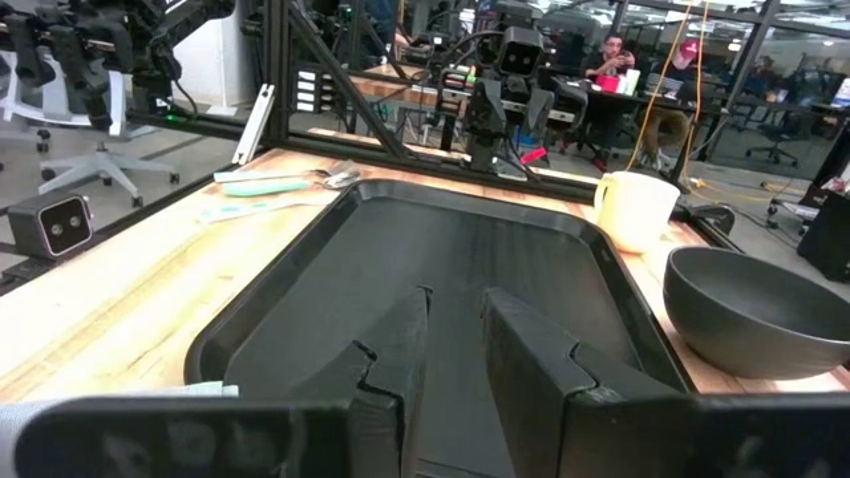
### Please say whether the tray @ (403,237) lies to the right of the robot's hand.
no

### Left of the end effector or right of it, where's the black bowl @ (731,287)?
right

### How far off is the tray from whoever took this picture? Report lengths in mm.
524

### Measured only along the gripper's pointing direction, how far away from the fingertips is the black bowl? Report lengths in mm.
294

